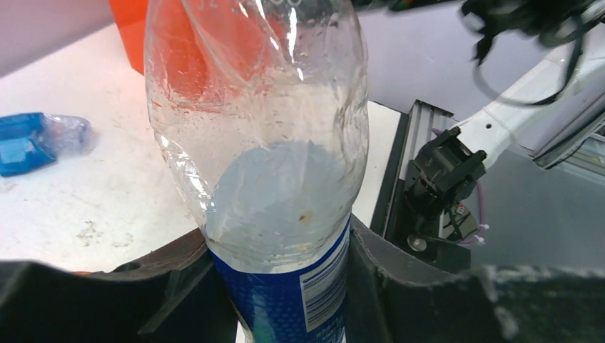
Measured from the camera, point <578, 66> is 13.6 inches away.
The z-distance from the camera to point <359, 251> is 3.5 inches.
The estimated depth of point <297, 214> from the camera is 3.1 inches.
Of point <513, 221> and point <207, 265>, the one nearer the lens is point <207, 265>.
Measured from the camera, point <382, 315> is 2.4 inches away.
Point <290, 252> sits 3.3 inches from the camera.
The 3D distance between point <290, 252> and point <359, 251> comes to 0.8 inches.
The Euclidean distance from point <513, 221> to point <297, 214> measures 24.3 inches.
